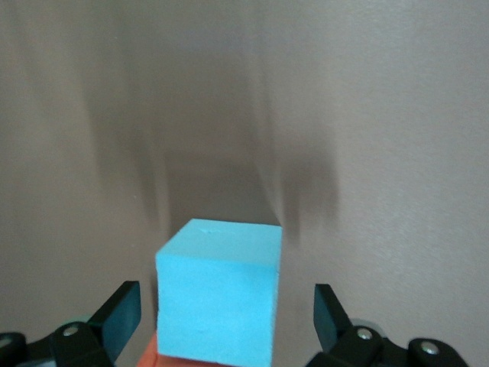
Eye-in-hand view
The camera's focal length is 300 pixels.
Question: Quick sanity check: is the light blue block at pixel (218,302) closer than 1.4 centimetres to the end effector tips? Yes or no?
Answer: No

